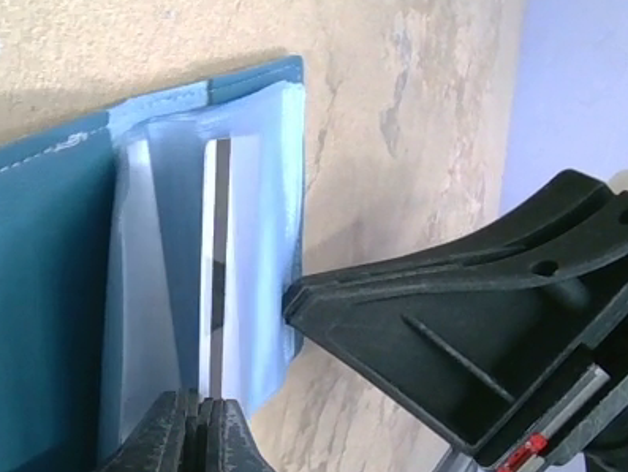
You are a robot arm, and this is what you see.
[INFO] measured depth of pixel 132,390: 5 in
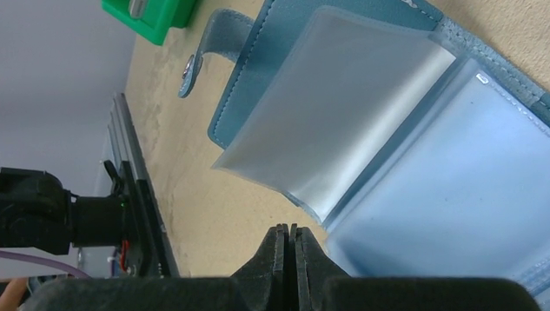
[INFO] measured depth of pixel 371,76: 5 in
